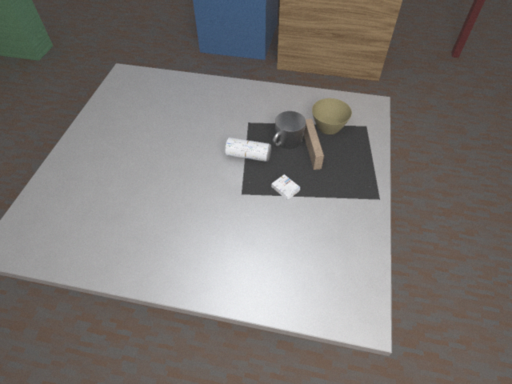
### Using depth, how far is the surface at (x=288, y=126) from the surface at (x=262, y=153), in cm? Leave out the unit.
16.5

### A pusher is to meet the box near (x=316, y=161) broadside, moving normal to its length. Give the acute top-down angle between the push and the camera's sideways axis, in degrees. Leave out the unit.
6

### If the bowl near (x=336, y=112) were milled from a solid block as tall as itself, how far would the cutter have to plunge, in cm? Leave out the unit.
5.8

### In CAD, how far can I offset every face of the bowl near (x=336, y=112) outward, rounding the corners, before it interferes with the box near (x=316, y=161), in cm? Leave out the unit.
0.8

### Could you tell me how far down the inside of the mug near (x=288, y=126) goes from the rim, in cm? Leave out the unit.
7.6

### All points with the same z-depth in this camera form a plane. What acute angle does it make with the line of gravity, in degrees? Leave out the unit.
52

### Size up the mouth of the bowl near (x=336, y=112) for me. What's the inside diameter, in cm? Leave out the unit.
12.2

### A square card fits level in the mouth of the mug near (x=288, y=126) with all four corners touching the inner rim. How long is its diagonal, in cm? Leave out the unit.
9.0

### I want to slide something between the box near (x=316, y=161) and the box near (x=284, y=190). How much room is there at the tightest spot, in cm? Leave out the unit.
8.8

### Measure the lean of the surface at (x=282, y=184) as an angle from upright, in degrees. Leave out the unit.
90

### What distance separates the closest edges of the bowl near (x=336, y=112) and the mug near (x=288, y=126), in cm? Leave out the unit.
3.8

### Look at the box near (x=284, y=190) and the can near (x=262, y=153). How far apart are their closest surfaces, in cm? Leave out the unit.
7.1

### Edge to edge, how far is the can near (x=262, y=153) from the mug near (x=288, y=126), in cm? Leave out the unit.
0.9

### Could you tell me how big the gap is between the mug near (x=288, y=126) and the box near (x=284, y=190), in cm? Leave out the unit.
10.6

